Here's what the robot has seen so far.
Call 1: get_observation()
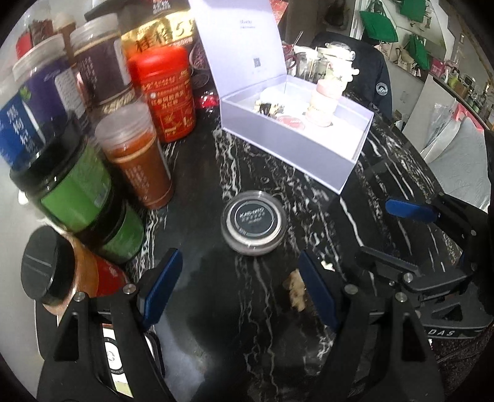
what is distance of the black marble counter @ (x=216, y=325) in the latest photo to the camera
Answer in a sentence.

The distance from the camera to the black marble counter @ (x=216, y=325) in the latest photo is 6 inches.

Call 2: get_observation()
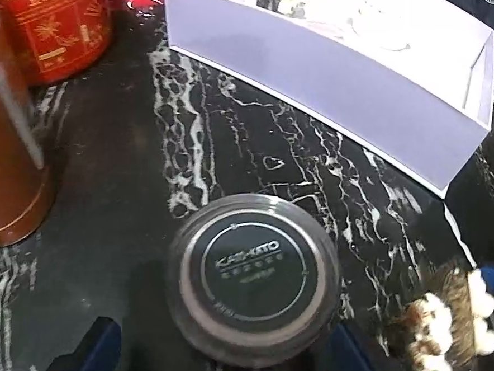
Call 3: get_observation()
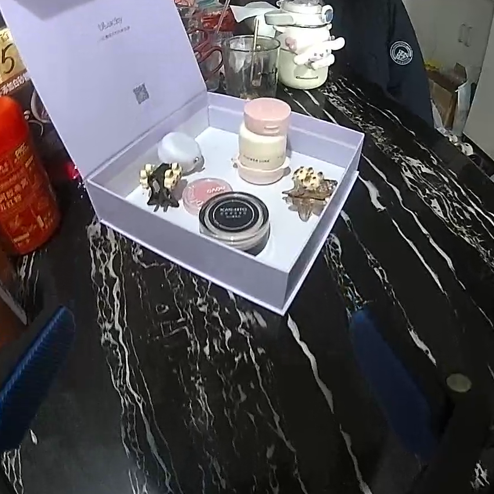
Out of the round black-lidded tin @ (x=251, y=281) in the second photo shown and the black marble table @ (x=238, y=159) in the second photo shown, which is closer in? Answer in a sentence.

Looking at the round black-lidded tin @ (x=251, y=281) in the second photo shown and the black marble table @ (x=238, y=159) in the second photo shown, what sits nearer the lens is the round black-lidded tin.

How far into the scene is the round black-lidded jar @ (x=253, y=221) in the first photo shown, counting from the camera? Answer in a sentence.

Along the camera's viewing axis, the round black-lidded jar @ (x=253, y=221) in the first photo shown is 7 inches out.

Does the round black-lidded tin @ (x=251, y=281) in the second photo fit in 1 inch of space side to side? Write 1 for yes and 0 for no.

0

